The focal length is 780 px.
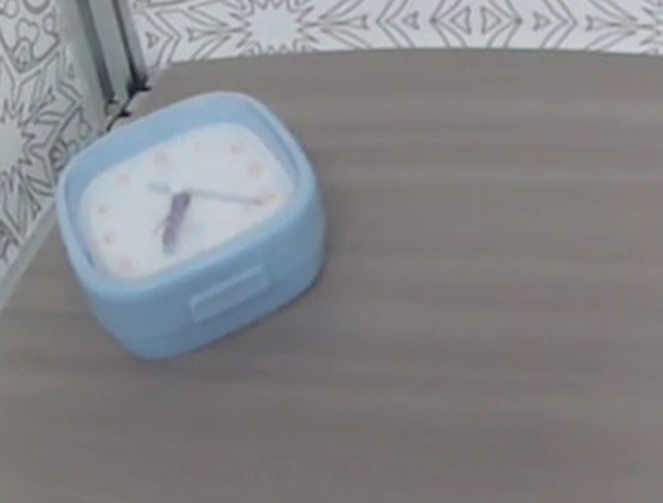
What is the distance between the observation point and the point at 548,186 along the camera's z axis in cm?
30.9

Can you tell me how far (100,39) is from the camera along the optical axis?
45.7cm

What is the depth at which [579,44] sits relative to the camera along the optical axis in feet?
1.374

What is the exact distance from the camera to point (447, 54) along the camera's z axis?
0.409 m

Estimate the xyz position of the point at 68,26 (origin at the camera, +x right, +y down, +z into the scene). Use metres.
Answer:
(-0.168, -0.143, 0.445)

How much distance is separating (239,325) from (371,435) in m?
0.066

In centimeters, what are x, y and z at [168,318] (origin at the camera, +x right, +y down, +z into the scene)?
(-5.4, 2.1, 25.1)

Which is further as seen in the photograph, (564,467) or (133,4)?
(133,4)

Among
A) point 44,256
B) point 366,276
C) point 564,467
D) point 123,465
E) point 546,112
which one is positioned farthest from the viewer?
point 546,112

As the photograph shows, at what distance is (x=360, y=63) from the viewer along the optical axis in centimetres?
41.2

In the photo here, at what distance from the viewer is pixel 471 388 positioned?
0.777ft

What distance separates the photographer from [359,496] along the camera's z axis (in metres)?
0.213

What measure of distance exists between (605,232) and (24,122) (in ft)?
1.061

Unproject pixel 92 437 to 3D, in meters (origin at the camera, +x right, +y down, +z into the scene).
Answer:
(-0.082, 0.060, 0.245)

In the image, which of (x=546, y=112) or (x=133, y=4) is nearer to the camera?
(x=546, y=112)

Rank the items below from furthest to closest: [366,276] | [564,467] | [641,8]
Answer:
[641,8]
[366,276]
[564,467]

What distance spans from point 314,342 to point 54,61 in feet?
0.936

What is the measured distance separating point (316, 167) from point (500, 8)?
6.43 inches

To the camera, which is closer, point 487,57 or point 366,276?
point 366,276

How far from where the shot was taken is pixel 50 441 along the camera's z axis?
0.246 metres

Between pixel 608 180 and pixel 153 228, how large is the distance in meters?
0.183

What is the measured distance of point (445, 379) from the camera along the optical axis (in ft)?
0.793

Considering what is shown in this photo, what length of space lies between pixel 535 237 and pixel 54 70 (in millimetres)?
313
